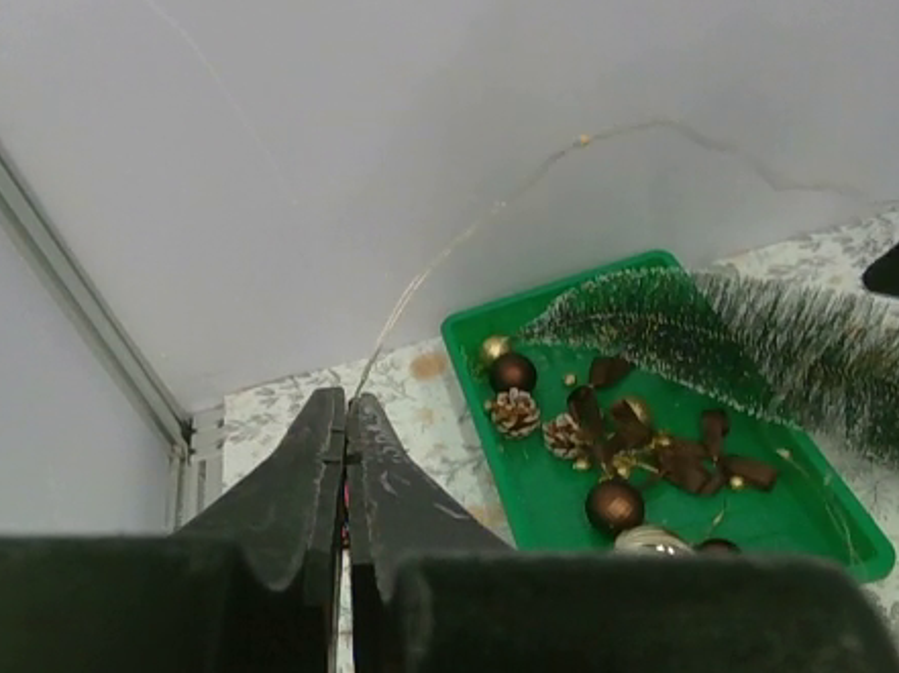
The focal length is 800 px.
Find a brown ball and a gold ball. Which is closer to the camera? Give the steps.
Brown ball: at (612, 504), depth ≈ 64.9 cm
Gold ball: at (496, 345), depth ≈ 81.9 cm
Comparison: 64.9 < 81.9
Closer: brown ball
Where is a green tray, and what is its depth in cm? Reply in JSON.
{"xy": [812, 514], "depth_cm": 62.2}
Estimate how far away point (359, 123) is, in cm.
70.5
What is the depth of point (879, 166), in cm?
80.3
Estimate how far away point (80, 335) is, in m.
0.787
